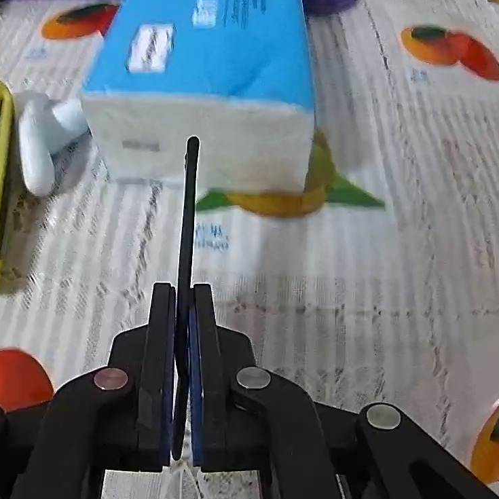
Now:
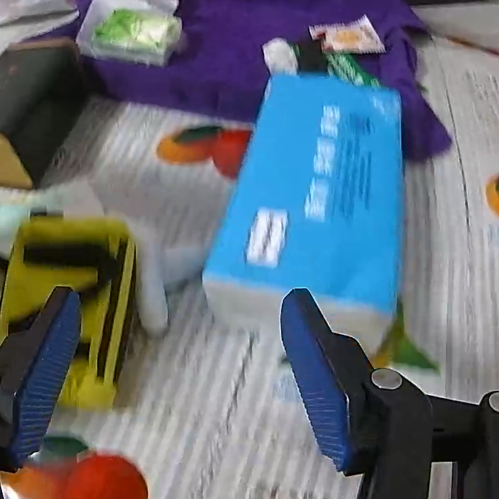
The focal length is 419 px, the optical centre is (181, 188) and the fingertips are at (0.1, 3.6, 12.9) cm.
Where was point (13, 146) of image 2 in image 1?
out of view
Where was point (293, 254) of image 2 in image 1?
[182, 58]
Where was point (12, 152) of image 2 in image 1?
out of view
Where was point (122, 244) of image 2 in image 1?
out of view
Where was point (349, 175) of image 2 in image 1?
out of view
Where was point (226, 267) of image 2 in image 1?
[105, 80]
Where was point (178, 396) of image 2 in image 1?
[76, 265]
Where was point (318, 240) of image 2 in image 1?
[210, 43]
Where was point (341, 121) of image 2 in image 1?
out of view
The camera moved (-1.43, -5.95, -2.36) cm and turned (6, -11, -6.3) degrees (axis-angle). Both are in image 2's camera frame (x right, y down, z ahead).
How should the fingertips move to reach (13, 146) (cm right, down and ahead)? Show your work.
Same point in image 1: out of view, so can't triangulate
Depth by eye ≈ 27.4 cm
Right of the camera ≈ -11.7 cm
Down from the camera ≈ -2.9 cm
Offset = (right, down, depth) - fingertips = (-11.7, -2.9, 27.4) - (0.1, 3.6, 12.9) = (-11.8, -6.5, 14.5) cm
Between the fingers? no
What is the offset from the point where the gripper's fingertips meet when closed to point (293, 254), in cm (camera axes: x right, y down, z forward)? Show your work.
Same point in image 1: (182, 58)
Lens distortion: small
With the camera's turn undone = (182, 58) rotated by (-6, 11, 6.3) degrees = (274, 108)
Disparity in y = 108 - 254 = -146 px
Pixels from centre = 108 - 188 = -80 px
Depth = (focal length × move down - pixels from centre × move ahead) / disparity = (419 × (-5.95) - (-80) × (-2.36)) / (-146) = (-2493.05 - 188.8) / (-146) = -2681.85 / (-146) = 18.4 cm
Right of the camera ≈ 5.1 cm
Down from the camera ≈ 3.0 cm
Offset = (right, down, depth) - fingertips = (5.1, 3.0, 18.4) - (0.1, 3.6, 12.9) = (5.0, -0.6, 5.5) cm
Between the fingers? no
